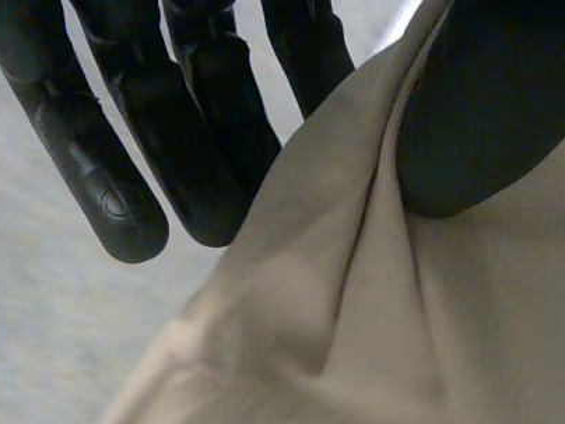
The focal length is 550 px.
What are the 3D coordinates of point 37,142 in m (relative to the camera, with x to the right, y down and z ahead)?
(-0.239, -0.068, 0.535)

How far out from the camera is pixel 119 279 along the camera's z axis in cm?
56.1

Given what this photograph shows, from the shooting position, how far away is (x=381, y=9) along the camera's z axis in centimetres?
73.4

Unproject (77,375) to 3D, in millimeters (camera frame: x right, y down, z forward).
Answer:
(-205, 164, 535)

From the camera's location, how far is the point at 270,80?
2.151 ft

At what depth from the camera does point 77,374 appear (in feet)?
1.75

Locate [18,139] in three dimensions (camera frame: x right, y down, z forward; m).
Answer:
(-0.253, -0.069, 0.529)

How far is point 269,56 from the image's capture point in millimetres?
657

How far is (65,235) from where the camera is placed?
54.0cm

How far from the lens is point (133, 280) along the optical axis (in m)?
0.57

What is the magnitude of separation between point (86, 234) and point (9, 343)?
12.6 centimetres

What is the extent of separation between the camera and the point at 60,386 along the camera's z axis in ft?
1.73

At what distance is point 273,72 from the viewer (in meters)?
0.66

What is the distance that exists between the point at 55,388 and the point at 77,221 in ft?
0.54
